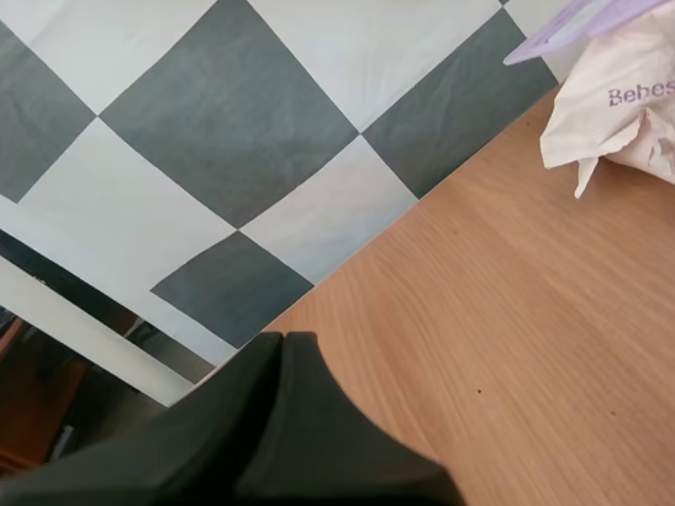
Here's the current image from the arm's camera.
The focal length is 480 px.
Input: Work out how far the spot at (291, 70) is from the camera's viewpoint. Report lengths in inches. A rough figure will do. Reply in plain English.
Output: 16in.
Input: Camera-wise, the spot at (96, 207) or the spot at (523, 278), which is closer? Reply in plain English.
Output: That's the spot at (523, 278).
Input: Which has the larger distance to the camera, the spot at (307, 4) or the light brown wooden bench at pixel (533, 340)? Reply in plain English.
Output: The spot at (307, 4), by depth.
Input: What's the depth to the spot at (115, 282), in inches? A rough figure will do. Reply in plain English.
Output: The depth is 20in.
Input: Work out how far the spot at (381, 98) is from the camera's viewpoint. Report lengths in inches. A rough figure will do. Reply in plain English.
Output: About 17in from the camera.
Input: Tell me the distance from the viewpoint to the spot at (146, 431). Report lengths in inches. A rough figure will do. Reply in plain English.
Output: Close to 3in.
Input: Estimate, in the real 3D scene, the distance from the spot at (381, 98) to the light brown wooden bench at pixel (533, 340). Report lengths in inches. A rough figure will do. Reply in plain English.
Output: Just about 10in.
